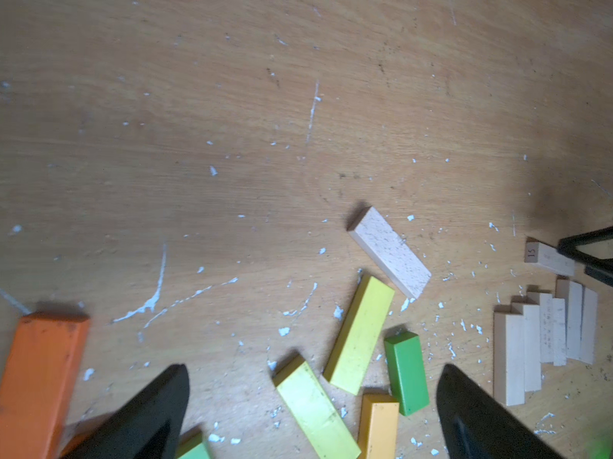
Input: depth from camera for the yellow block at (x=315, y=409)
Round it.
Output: 8 in from the camera.
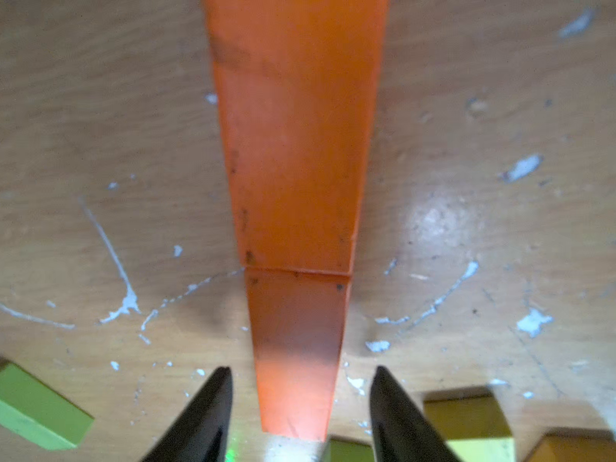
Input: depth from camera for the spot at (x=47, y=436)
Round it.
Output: 6 in from the camera.
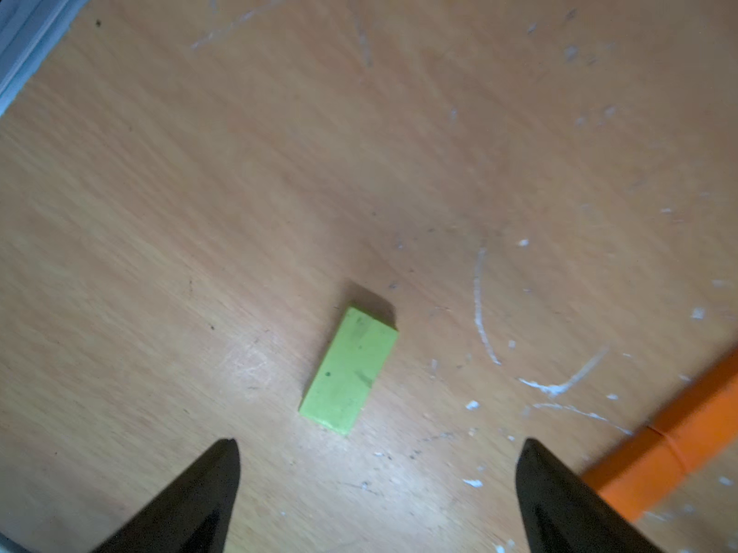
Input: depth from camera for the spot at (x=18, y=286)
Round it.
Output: 6 in from the camera.
